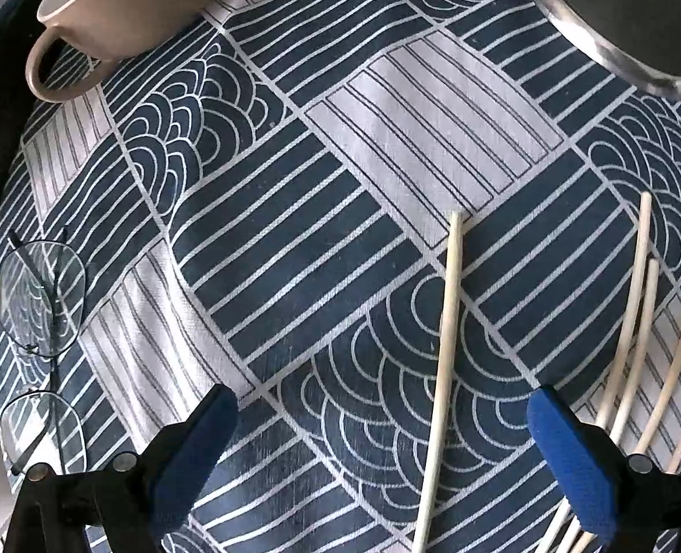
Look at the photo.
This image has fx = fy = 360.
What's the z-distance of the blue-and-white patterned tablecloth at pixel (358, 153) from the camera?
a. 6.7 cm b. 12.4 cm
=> b.
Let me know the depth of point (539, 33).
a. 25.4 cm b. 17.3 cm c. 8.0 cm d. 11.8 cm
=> d.
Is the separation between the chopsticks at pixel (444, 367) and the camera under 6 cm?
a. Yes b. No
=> b.
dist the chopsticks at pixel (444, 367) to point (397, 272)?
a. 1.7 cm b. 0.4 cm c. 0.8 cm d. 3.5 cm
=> d.
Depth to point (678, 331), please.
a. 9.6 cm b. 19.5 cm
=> a.
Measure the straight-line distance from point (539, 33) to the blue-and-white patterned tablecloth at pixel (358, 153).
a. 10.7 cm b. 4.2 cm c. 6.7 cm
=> a.
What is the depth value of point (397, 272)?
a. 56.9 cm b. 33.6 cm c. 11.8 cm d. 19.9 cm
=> c.
